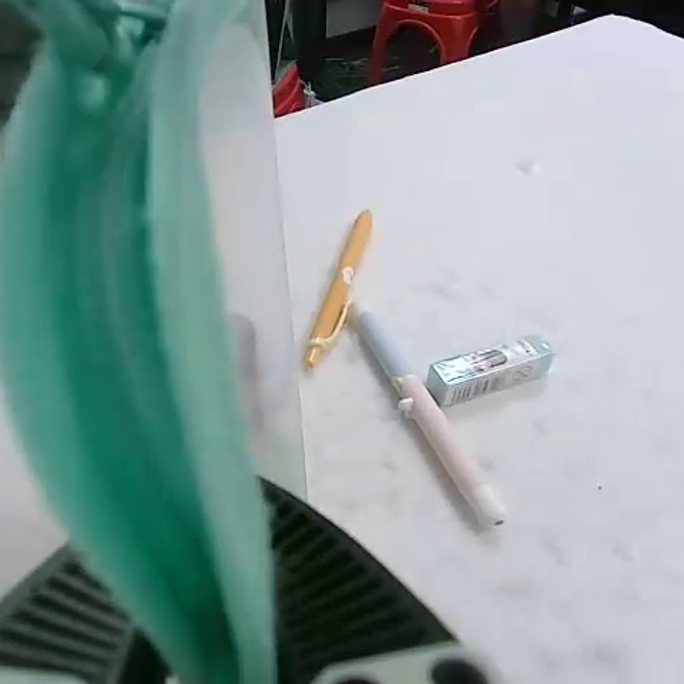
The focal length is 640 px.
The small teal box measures two centimetres across.
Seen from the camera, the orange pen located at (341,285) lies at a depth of thirty-six centimetres.
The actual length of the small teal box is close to six centimetres.
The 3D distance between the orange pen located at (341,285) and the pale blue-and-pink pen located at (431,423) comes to ten centimetres.
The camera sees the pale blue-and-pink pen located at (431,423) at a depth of twenty-nine centimetres.
